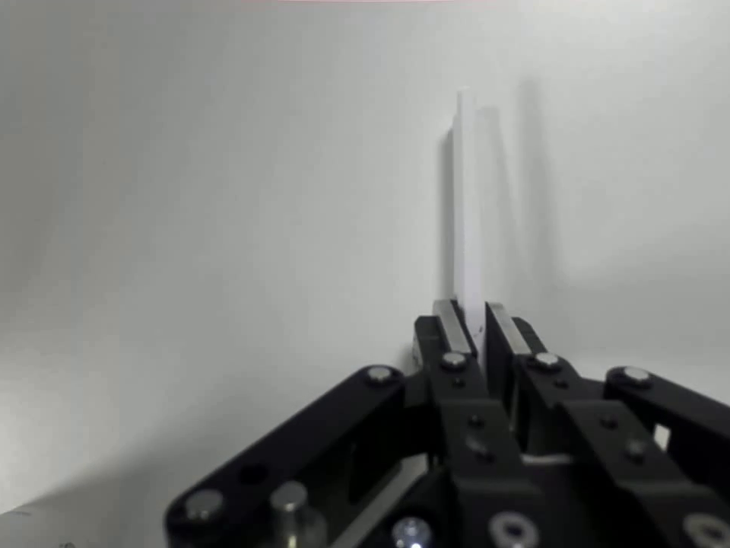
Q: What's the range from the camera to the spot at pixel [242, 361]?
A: About 7.4 in from the camera.
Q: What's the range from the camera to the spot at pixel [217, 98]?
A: About 7.5 in from the camera.
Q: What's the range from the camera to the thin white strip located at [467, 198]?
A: About 6.5 in from the camera.
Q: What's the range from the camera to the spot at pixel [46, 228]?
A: About 8.0 in from the camera.
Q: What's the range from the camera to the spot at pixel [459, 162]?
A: About 6.5 in from the camera.
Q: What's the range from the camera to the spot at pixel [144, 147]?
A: About 7.7 in from the camera.
